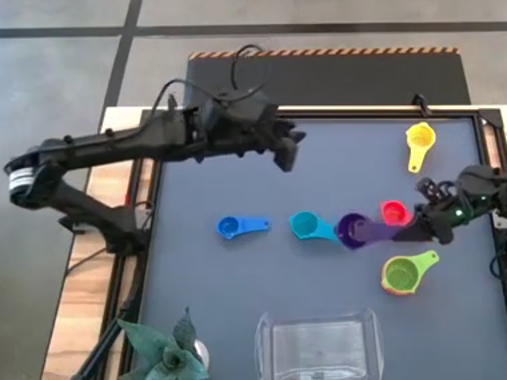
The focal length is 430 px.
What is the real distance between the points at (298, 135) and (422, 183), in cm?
25.6
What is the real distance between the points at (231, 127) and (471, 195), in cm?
43.7
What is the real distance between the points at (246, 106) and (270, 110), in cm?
7.7
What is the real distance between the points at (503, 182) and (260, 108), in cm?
43.7
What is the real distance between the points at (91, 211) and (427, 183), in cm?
64.5
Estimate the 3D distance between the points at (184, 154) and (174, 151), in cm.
1.9
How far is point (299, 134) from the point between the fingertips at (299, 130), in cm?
3.1
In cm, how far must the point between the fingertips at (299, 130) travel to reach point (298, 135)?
3.3
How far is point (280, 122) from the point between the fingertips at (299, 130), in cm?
4.2
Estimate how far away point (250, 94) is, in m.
0.76
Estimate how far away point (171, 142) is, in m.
0.67
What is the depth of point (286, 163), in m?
0.74
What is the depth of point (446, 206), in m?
0.81
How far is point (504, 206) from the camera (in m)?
0.78
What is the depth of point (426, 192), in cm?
81.2
